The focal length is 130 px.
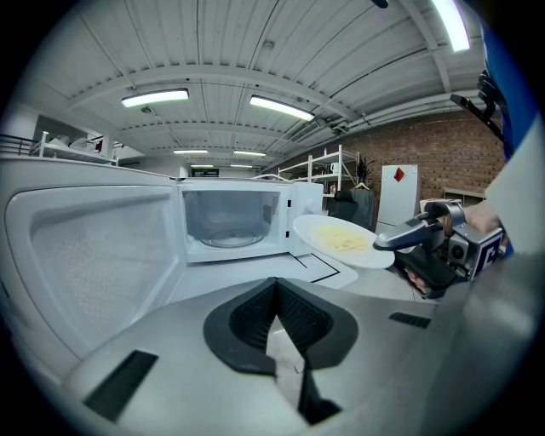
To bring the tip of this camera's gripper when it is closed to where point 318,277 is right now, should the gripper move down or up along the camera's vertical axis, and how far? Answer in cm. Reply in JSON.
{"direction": "down", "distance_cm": 11.1}

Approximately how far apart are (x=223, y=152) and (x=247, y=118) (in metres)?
1.864

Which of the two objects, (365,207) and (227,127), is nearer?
(365,207)

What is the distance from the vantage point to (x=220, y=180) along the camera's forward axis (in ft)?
1.021

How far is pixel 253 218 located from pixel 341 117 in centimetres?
296.2

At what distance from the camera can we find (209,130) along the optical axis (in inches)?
110.44

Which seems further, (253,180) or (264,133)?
(264,133)

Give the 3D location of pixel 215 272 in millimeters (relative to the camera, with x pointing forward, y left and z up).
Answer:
(316, 155, -150)

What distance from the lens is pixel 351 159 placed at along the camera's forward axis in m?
2.309

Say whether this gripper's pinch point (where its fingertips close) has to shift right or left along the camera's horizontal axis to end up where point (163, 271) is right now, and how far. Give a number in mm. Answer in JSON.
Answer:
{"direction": "left", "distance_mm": 225}

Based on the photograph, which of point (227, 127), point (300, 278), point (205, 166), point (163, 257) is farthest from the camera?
point (205, 166)

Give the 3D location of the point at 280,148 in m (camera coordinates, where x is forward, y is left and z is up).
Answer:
(4.219, -0.295, 2.423)

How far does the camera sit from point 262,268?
0.354m

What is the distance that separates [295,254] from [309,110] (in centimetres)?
304.7

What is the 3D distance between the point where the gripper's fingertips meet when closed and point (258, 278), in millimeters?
231

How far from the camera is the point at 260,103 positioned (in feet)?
5.446

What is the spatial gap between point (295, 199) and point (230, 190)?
0.190 metres

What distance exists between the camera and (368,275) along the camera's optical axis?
0.309 metres

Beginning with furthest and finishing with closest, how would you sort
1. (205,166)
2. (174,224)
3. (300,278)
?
(205,166) > (300,278) > (174,224)

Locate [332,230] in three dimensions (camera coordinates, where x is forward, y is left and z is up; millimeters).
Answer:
(174, -87, -19)

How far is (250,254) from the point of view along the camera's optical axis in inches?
14.96

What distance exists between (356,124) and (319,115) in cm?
83.5

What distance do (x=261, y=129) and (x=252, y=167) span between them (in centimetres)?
161.3

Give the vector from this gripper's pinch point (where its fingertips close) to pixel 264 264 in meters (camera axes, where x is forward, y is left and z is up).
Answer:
(0.267, 0.032, -0.091)

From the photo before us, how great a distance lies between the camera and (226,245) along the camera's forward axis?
381 mm

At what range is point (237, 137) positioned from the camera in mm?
3564

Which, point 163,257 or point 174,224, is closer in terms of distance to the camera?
point 163,257
